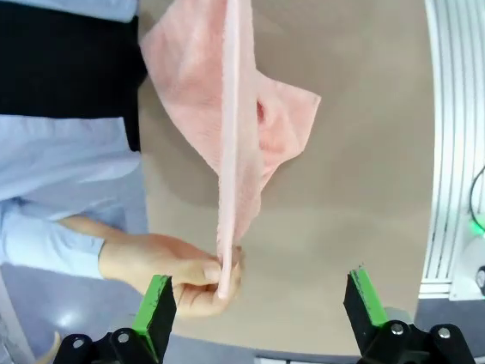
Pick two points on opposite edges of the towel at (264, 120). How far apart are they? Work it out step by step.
Physical span ≈ 24.1 cm
Opposite edges: (190, 144), (317, 104)
Apparent span = √((317 − 190)² + (144 − 104)²) = 133 px
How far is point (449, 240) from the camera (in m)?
0.68
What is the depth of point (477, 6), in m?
0.53
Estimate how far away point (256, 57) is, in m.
0.55
